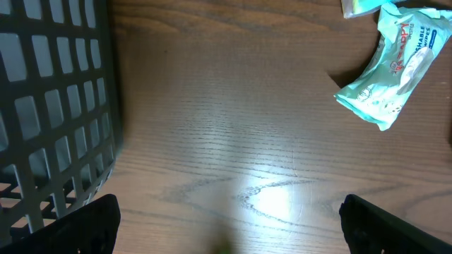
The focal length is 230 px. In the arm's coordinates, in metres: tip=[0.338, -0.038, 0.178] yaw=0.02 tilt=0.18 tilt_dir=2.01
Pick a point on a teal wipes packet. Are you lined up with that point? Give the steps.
Teal wipes packet: at (414, 29)
Going straight down, the gripper lands at: (238, 110)
Gap right in the picture ≈ 0.152 m
Gap up in the picture ≈ 0.087 m
Picture right, in the arm's axes = (cos(yaw), sin(yaw)) = (cos(0.02), sin(0.02)) = (1.000, 0.020)
Picture up, in the arm's axes = (-sin(yaw), cos(yaw)) = (-0.020, 1.000)
Move = gap right × picture right + gap up × picture up = 0.152 × (1.000, 0.020) + 0.087 × (-0.020, 1.000) = (0.150, 0.090) m
Target = tip + move = (0.338, -0.038) + (0.150, 0.090) = (0.488, 0.052) m
Distance to move = √(0.150² + 0.090²) = 0.175 m
Lined up (within 0.02 m)? 0.175 ≥ 0.02, so no
